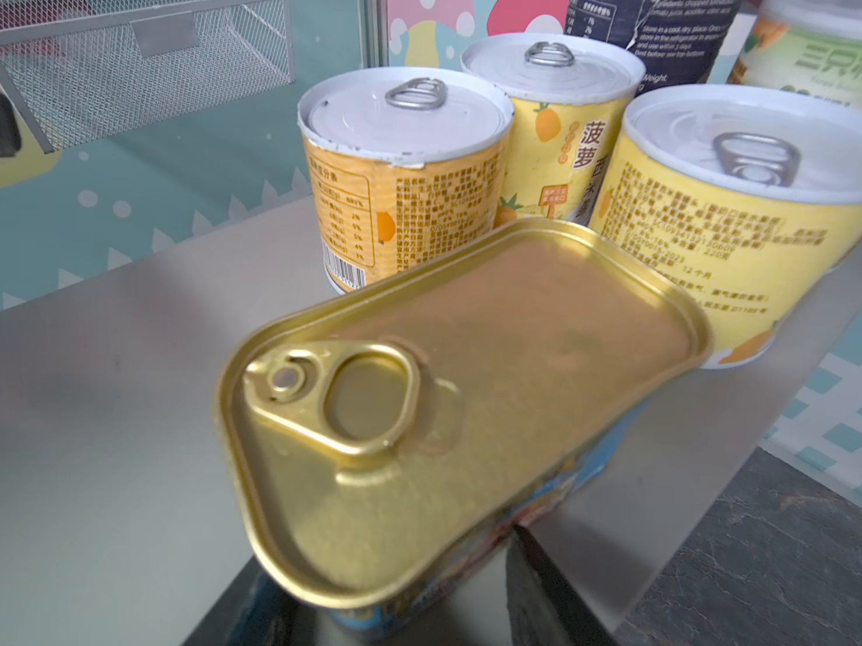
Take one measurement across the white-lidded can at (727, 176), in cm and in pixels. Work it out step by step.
Physical size ≈ 7.5 cm
Opposite edges: (640, 96), (827, 268)
Size in the image = √((827 - 640)² + (268 - 96)²) = 254 px
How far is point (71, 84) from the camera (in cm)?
31.3
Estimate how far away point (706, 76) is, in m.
0.182
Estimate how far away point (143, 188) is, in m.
0.521
